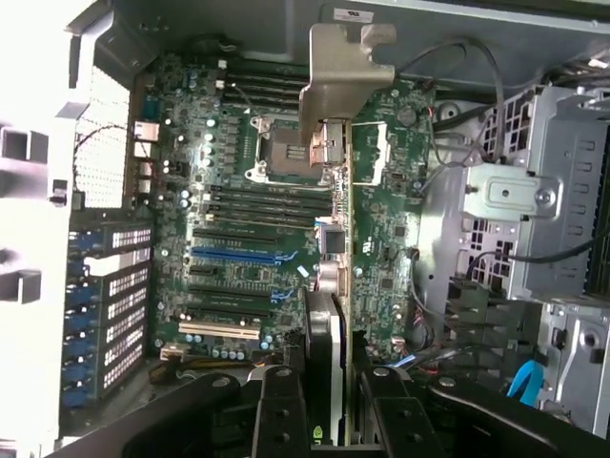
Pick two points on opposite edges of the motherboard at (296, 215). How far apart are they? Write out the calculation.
True size ≈ 29.3 cm
Endpoints: (145, 204), (418, 224)
Apparent size = √((418 − 145)² + (224 − 204)²) = 274 px
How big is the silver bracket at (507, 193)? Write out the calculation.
True size ≈ 9.1 cm
Endpoints: (463, 188), (560, 200)
Apparent size = √((560 − 463)² + (200 − 188)²) = 98 px
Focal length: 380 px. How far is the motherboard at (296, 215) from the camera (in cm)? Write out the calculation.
Distance from the camera = focal length × true size / apparent size = 380 × 29.3 / 274 = 40.6 cm
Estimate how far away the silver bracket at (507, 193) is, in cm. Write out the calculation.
Distance from the camera = focal length × true size / apparent size = 380 × 9.1 / 98 = 35.3 cm
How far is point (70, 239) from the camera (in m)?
0.270
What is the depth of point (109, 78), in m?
0.313
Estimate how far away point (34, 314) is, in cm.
42.1
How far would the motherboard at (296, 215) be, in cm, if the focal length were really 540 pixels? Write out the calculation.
Distance from the camera = focal length × true size / apparent size = 540 × 29.3 / 274 = 57.7 cm
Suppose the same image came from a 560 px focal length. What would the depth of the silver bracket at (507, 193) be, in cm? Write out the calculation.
Distance from the camera = focal length × true size / apparent size = 560 × 9.1 / 98 = 52.0 cm
